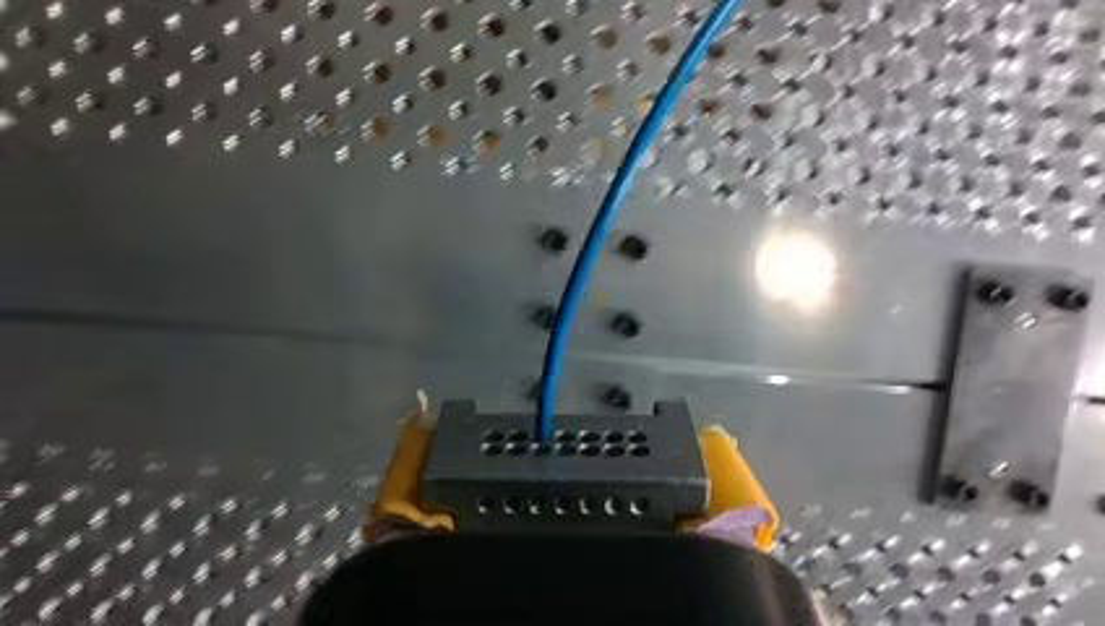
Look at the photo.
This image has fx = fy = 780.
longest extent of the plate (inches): 3.8
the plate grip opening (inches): 1.9
